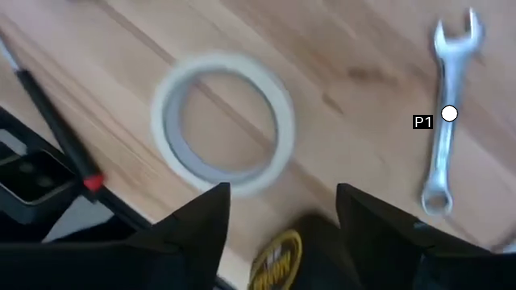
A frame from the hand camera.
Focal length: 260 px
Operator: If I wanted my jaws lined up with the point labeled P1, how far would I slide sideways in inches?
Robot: 4.1 inches to the right.
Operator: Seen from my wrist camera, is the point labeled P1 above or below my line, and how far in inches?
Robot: 0.8 inches up.
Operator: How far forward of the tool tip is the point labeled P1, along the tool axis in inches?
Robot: Around 2.2 inches.
